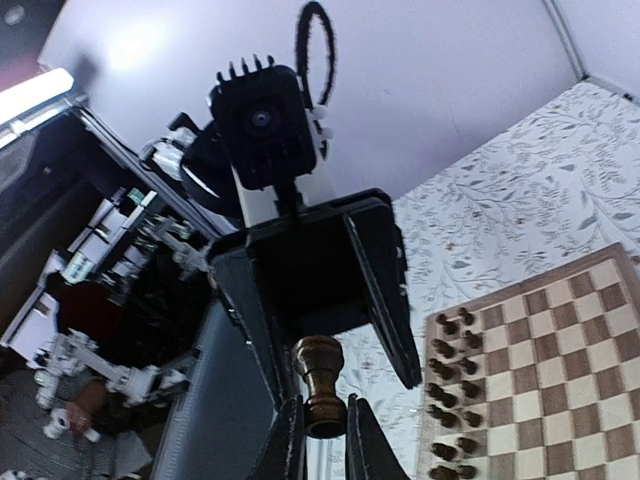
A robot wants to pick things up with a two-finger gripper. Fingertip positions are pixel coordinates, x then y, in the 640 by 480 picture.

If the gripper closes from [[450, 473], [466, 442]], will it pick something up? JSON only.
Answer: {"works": false, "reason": "misses"}

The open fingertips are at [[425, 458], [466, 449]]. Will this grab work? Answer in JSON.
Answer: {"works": true}

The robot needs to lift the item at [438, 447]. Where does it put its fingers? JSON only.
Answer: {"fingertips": [[437, 467], [453, 436]]}

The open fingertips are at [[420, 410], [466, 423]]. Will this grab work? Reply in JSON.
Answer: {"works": true}

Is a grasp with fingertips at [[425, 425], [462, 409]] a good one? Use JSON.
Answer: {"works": true}

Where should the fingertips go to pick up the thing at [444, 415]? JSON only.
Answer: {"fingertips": [[425, 411], [461, 420]]}

